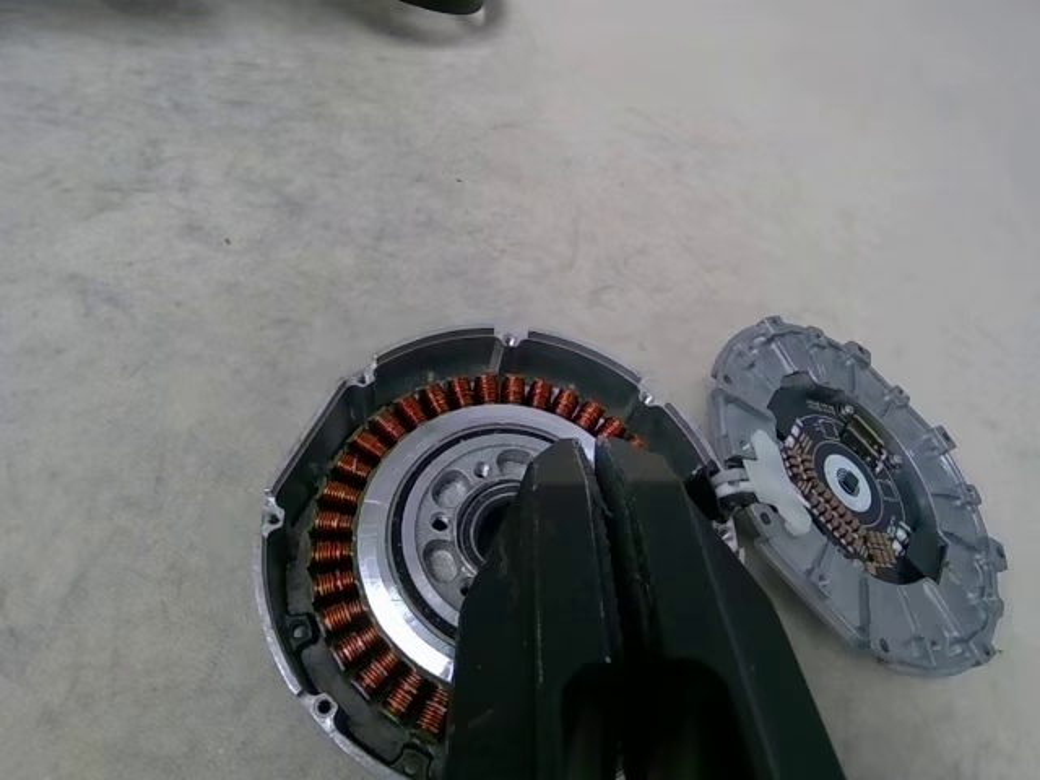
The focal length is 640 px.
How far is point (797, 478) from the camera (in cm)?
14.9
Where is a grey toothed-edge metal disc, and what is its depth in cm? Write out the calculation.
Position in the image: (897, 561)
Edge pixels: (718, 356), (992, 636)
Size in the image = sqrt((992 - 718)^2 + (636 - 356)^2) = 392 px
Actual size: about 8.8 cm
Distance from the camera = focal length * actual size / size in the image = 640 * 8.8 / 392 = 14.4 cm
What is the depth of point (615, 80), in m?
0.261
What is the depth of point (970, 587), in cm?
15.1
